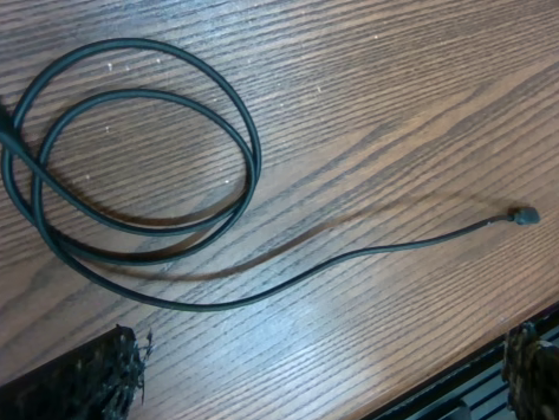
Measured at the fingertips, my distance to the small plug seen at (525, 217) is 235 millimetres.
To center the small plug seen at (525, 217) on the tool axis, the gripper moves 144 millimetres right and 53 millimetres down.
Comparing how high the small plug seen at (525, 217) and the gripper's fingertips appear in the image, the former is higher.
